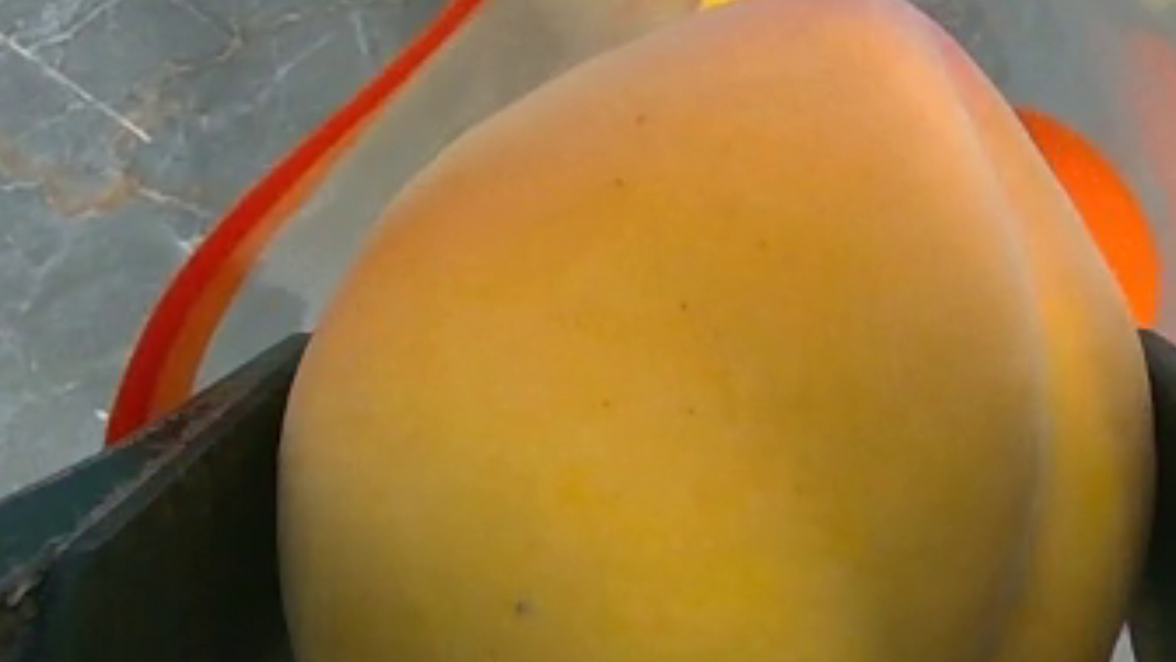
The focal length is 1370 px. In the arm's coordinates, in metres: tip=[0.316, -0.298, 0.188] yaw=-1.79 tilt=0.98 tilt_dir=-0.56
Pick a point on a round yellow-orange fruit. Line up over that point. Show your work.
Round yellow-orange fruit: pixel (722, 453)
Where the gripper would land: (721, 363)
Offset right in the image ~ -0.021 m
Offset up in the image ~ -0.002 m
Image right, in the arm's axes = (cos(yaw), sin(yaw)) = (cos(-1.79), sin(-1.79)) = (-0.217, -0.976)
Image up, in the arm's axes = (-sin(yaw), cos(yaw)) = (0.976, -0.217)
Move = offset right * image right + offset up * image up = -0.021 * (-0.217, -0.976) + (-0.002) * (0.976, -0.217) = (0.003, 0.021) m
Target = tip + move = (0.316, -0.298) + (0.003, 0.021) = (0.319, -0.277) m
Length of the move = sqrt(0.003**2 + 0.021**2) = 0.021 m
Lined up to begin with (within 0.02 m)? 0.021 >= 0.02, so no
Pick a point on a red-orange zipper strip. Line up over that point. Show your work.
Red-orange zipper strip: pixel (425, 64)
Where the gripper would land: (721, 363)
Offset right in the image ~ 0.007 m (measured in the arm's xy plane; from this camera angle, the point appears left of the landing spot)
Offset up in the image ~ 0.050 m
Image right, in the arm's axes = (cos(yaw), sin(yaw)) = (cos(-1.79), sin(-1.79)) = (-0.217, -0.976)
Image up, in the arm's axes = (-sin(yaw), cos(yaw)) = (0.976, -0.217)
Move = offset right * image right + offset up * image up = 0.007 * (-0.217, -0.976) + 0.050 * (0.976, -0.217) = (0.047, -0.018) m
Target = tip + move = (0.316, -0.298) + (0.047, -0.018) = (0.363, -0.316) m
Length of the move = sqrt(0.047**2 + (-0.018)**2) = 0.050 m
Lined up to begin with (within 0.02 m)? 0.050 >= 0.02, so no
